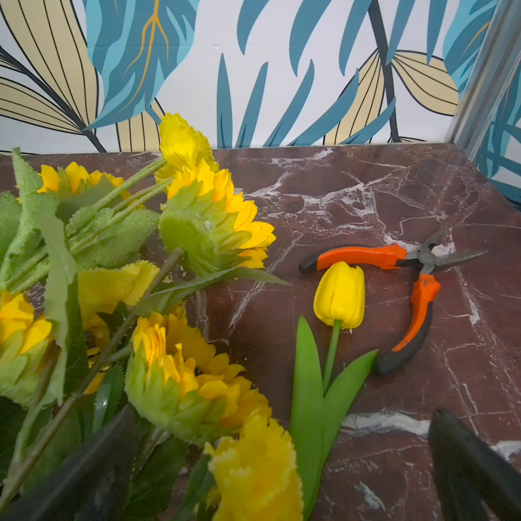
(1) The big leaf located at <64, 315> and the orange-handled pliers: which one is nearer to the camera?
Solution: big leaf
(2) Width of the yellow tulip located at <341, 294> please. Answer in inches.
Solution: 1.3
